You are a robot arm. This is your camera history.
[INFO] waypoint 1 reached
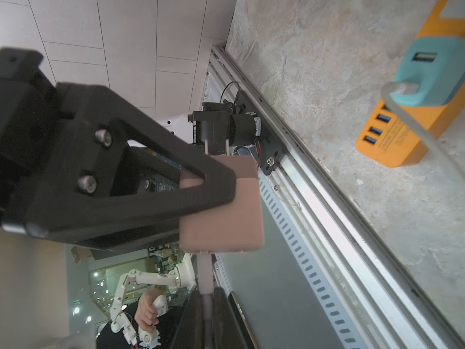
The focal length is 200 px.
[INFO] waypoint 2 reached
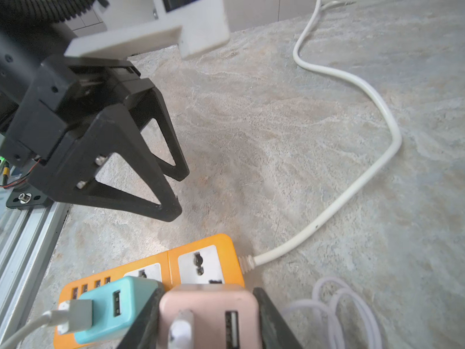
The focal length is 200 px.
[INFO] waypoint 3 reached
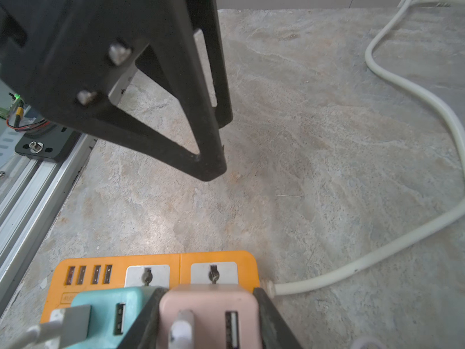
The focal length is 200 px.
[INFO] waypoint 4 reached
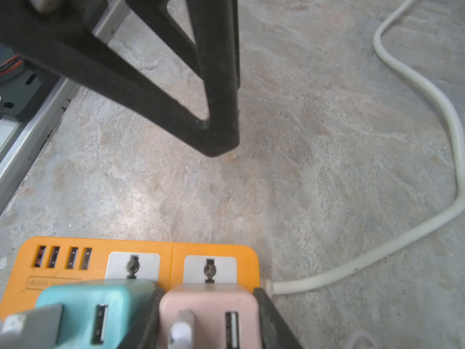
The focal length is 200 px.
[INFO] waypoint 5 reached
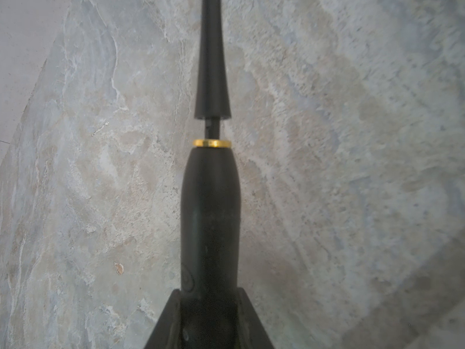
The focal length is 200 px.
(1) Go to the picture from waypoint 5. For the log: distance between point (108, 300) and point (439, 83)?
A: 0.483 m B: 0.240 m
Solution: B: 0.240 m
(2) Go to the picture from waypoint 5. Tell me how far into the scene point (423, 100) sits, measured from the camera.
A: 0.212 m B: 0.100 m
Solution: B: 0.100 m
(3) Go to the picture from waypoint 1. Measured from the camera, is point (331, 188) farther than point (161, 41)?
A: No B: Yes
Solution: A: No
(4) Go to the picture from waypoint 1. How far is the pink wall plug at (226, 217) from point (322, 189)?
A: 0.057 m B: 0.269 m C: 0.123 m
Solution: B: 0.269 m
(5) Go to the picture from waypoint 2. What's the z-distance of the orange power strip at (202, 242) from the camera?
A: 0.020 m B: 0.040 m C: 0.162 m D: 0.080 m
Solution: C: 0.162 m
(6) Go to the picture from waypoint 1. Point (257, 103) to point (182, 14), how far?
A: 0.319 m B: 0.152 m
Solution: A: 0.319 m
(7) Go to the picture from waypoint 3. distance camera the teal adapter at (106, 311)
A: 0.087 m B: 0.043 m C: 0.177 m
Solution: A: 0.087 m
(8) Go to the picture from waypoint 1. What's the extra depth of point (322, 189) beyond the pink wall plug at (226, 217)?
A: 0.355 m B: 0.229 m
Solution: B: 0.229 m
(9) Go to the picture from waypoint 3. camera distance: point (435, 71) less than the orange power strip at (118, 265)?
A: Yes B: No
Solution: B: No
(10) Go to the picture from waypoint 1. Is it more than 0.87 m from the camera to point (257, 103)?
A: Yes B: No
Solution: B: No
